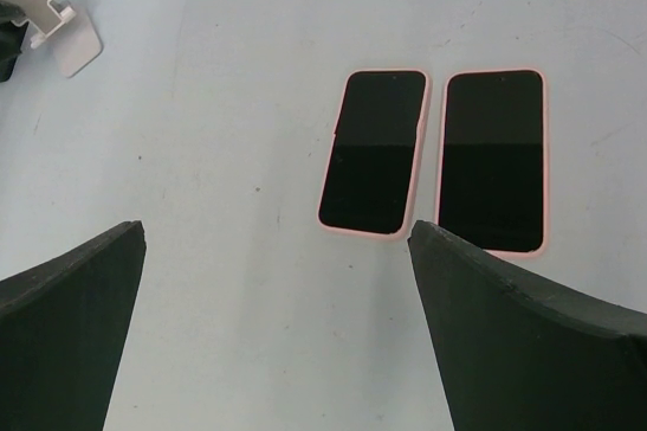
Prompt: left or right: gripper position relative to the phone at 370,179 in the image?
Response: left

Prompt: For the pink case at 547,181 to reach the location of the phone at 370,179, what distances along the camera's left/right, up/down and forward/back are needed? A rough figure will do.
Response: left by 5in, up by 0in and forward by 2in

